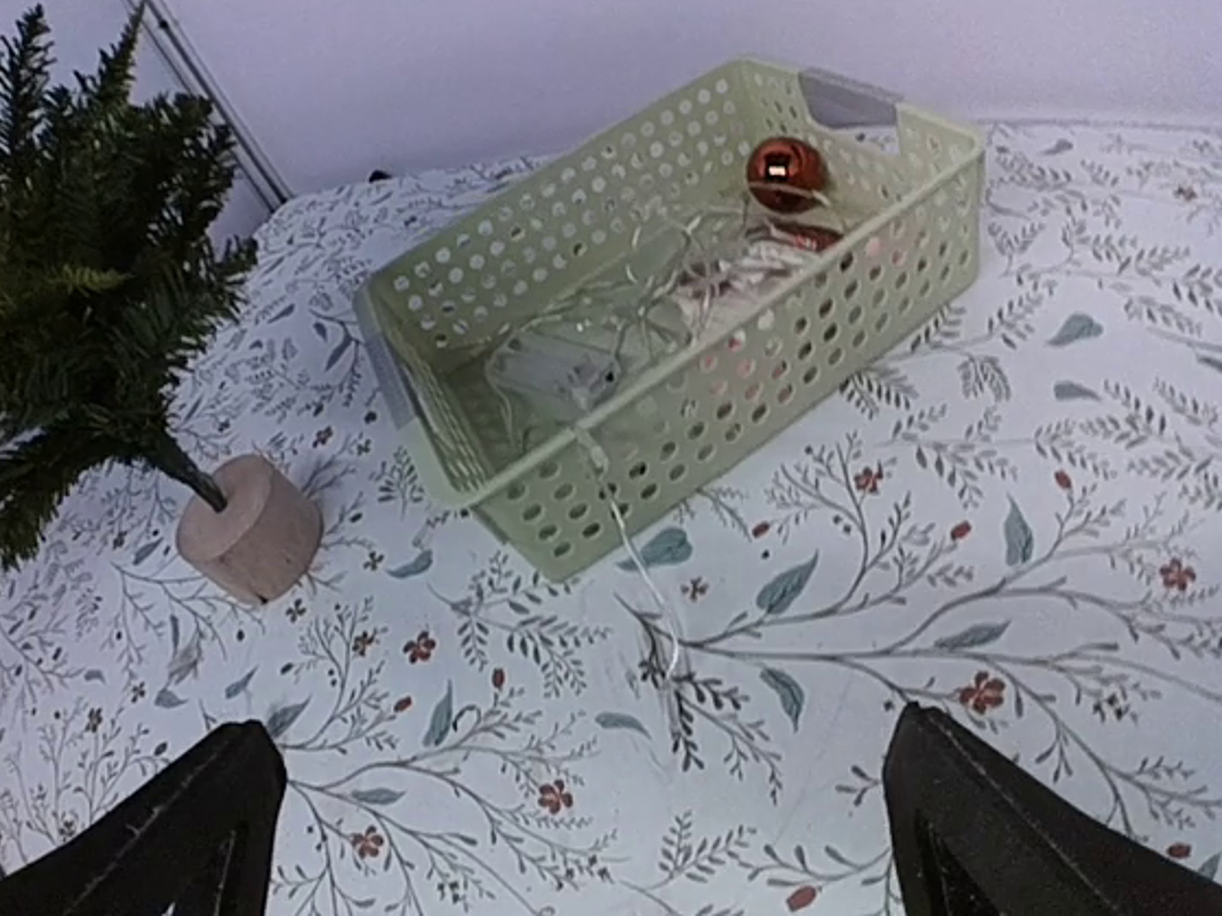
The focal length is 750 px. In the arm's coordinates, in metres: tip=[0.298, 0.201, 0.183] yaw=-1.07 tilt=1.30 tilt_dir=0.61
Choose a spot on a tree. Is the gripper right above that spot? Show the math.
Tree: at (18, 280)
Going straight down, the gripper lands at: (776, 900)
Gap right in the image ≈ -0.180 m
Gap up in the image ≈ 0.148 m
Image right, in the arm's axes = (cos(yaw), sin(yaw)) = (cos(-1.07), sin(-1.07)) = (0.480, -0.877)
Image up, in the arm's axes = (-sin(yaw), cos(yaw)) = (0.877, 0.480)
Move = gap right · image right + gap up · image up = -0.180 · (0.480, -0.877) + 0.148 · (0.877, 0.480) = (0.043, 0.229) m
Goal = tip + move = (0.298, 0.201) + (0.043, 0.229) = (0.341, 0.430) m
Distance to move = √(0.043² + 0.229²) = 0.233 m
Lined up (within 0.02 m)? 0.233 ≥ 0.02, so no
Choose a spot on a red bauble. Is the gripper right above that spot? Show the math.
Red bauble: at (785, 169)
Going straight down, the gripper lands at: (776, 900)
Gap right in the image ≈ 0.090 m
Gap up in the image ≈ 0.361 m
Image right, in the arm's axes = (cos(yaw), sin(yaw)) = (cos(-1.07), sin(-1.07)) = (0.480, -0.877)
Image up, in the arm's axes = (-sin(yaw), cos(yaw)) = (0.877, 0.480)
Move = gap right · image right + gap up · image up = 0.090 · (0.480, -0.877) + 0.361 · (0.877, 0.480) = (0.360, 0.094) m
Goal = tip + move = (0.298, 0.201) + (0.360, 0.094) = (0.658, 0.295) m
Distance to move = √(0.360² + 0.094²) = 0.372 m
Lined up (within 0.02 m)? 0.372 ≥ 0.02, so no
